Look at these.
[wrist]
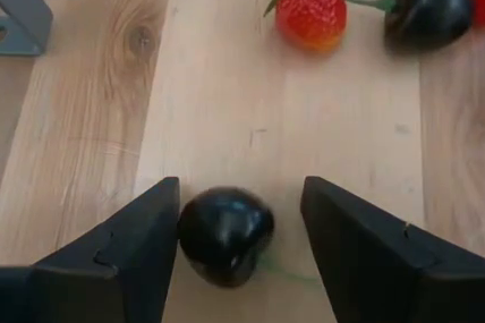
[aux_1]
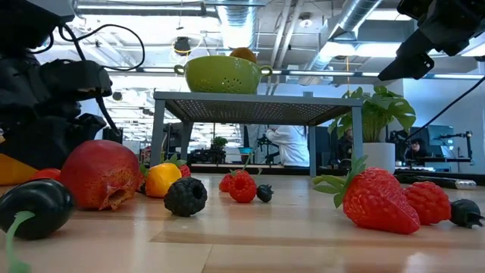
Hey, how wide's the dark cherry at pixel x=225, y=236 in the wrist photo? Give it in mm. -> 23mm.
